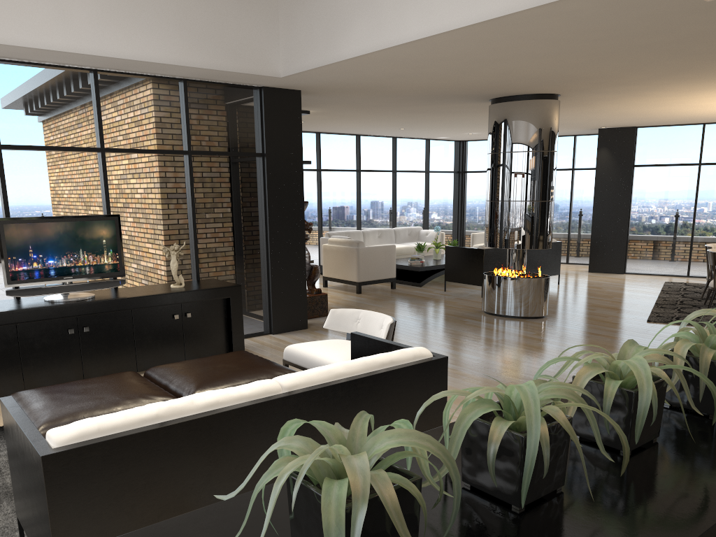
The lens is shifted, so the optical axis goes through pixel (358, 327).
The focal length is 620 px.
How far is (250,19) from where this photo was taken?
5825 mm

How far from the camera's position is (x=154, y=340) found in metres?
5.70

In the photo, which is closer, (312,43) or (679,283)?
(312,43)

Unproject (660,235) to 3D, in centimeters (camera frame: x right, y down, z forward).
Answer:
(568, -173, 1159)

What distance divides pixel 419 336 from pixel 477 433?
5907 millimetres

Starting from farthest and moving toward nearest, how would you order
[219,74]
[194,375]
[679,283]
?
[679,283]
[219,74]
[194,375]

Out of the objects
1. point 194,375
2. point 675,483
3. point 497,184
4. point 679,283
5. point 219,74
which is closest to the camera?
point 675,483

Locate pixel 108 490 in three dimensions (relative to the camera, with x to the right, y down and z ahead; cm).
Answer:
(-93, 61, 231)

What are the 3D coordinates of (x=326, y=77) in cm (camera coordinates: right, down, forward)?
(-31, -249, 617)

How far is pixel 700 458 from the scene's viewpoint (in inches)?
52.0

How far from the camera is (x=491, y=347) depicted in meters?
6.51

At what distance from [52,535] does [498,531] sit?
181 centimetres

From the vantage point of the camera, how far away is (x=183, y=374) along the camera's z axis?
404 cm

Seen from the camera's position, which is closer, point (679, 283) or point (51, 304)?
point (51, 304)

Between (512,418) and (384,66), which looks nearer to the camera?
(512,418)

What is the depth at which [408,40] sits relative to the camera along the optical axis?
15.4 feet

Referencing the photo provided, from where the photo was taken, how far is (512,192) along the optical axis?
7.67 metres

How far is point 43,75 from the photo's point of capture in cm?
541

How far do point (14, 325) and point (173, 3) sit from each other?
10.0ft

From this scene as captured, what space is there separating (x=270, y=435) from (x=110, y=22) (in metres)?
4.15

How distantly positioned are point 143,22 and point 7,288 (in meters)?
2.61

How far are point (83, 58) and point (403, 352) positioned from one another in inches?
156

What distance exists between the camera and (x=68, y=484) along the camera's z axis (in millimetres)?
2211
